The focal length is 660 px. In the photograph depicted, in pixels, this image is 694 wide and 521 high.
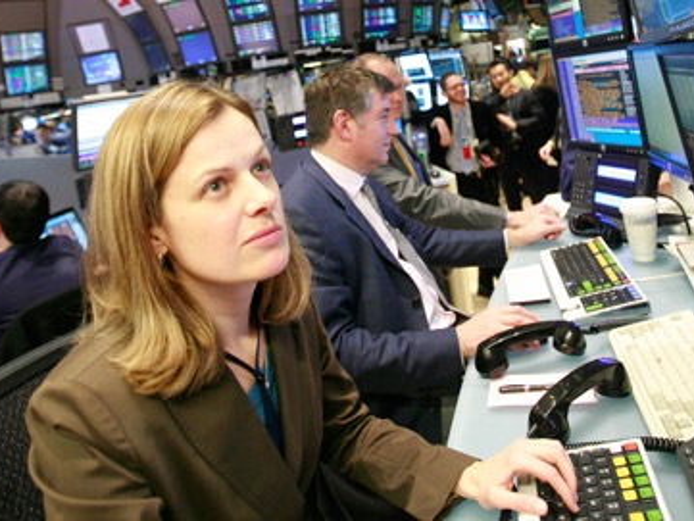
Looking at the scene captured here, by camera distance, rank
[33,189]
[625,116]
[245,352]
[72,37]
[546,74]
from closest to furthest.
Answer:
[245,352] → [625,116] → [33,189] → [546,74] → [72,37]

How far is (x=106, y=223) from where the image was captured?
99cm

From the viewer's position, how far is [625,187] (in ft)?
6.58

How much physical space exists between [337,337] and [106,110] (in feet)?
8.56

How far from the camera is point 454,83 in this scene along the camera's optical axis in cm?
557

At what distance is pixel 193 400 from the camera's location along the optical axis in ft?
3.16

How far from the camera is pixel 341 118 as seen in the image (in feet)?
6.87

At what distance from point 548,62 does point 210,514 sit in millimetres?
4912

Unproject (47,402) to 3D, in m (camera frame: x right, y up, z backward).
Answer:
(-0.38, -0.18, -0.90)

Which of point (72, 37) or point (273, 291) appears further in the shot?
point (72, 37)

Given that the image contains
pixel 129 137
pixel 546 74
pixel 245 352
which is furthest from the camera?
pixel 546 74

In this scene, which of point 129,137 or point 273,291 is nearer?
point 129,137

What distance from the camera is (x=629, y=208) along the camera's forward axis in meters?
1.61

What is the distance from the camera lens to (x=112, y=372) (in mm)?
933

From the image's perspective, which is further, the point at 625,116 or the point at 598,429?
the point at 625,116

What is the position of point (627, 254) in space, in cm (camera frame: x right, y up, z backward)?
(78, 2, -175)

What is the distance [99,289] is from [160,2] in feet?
20.3

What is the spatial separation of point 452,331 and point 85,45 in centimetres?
671

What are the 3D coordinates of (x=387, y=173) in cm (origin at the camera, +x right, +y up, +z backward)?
(18, 37, -283)

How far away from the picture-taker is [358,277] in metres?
1.81

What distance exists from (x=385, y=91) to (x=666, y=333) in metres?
1.37

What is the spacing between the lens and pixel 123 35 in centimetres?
726

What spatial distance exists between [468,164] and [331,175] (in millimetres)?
3875
